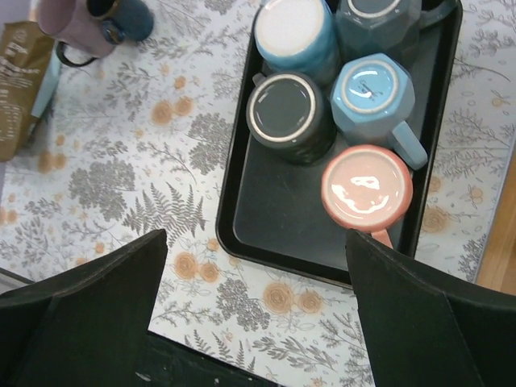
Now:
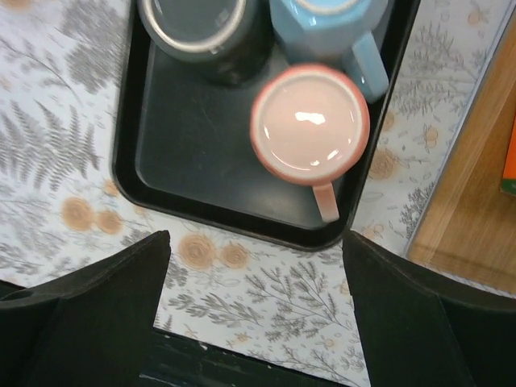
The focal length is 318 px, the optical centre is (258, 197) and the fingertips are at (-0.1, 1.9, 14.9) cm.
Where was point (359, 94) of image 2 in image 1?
[401, 163]
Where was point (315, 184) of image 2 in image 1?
[372, 230]
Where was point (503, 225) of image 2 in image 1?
out of view
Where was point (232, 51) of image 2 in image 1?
[306, 139]
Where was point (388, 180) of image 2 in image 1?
[442, 232]
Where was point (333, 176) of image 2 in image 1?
[386, 223]
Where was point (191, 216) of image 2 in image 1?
[273, 264]
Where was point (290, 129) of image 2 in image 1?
[350, 189]
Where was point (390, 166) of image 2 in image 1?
[442, 221]
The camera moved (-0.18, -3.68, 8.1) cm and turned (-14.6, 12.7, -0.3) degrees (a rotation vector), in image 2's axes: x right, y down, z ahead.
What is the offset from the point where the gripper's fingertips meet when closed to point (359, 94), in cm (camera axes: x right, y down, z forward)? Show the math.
Match in image 1: (401, 163)
Lens distortion: small
With the camera's turn undone = (401, 163) rotated by (14.6, -12.7, 0.3) degrees = (329, 83)
Disparity in x = 329 − 359 = -30 px
Pixels from centre = 329 − 258 = 71 px
Depth = (focal length × move right − pixels from centre × move ahead) ÷ disparity = (318 × (-0.18) − 71 × 8.1) ÷ (-30) = (-57.24 − 575.1) ÷ (-30) = -632.34 ÷ (-30) = 21.1 cm
Right of the camera = (x − centre x) × depth ÷ focal length = (359 − 258) × 21.1 ÷ 318 = 6.7 cm
Down from the camera = (y − centre y) × depth ÷ focal length = (94 − 197) × 21.1 ÷ 318 = -6.8 cm
Offset = (right, down, depth) − fingertips = (6.7, -6.8, 21.1) − (-0.1, 1.9, 14.9) = (6.8, -8.7, 6.2) cm
Would closing now pinch that exact spot? no
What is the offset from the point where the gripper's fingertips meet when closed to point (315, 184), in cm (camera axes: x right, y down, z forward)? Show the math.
Match in image 1: (372, 230)
Lens distortion: small
With the camera's turn undone = (372, 230) rotated by (14.6, -12.7, 0.3) degrees = (297, 149)
Disparity in y = 149 − 184 = -35 px
Pixels from centre = 149 − 197 = -48 px
Depth = (focal length × move down − pixels from centre × move ahead) ÷ disparity = (318 × (-3.68) − (-48) × 8.1) ÷ (-35) = (-1170.24 − (-388.8)) ÷ (-35) = -781.44 ÷ (-35) = 22.3 cm
Right of the camera = (x − centre x) × depth ÷ focal length = (315 − 258) × 22.3 ÷ 318 = 4.0 cm
Down from the camera = (y − centre y) × depth ÷ focal length = (184 − 197) × 22.3 ÷ 318 = -0.9 cm
Offset = (right, down, depth) − fingertips = (4.0, -0.9, 22.3) − (-0.1, 1.9, 14.9) = (4.1, -2.8, 7.4) cm
Would closing now pinch that exact spot? no
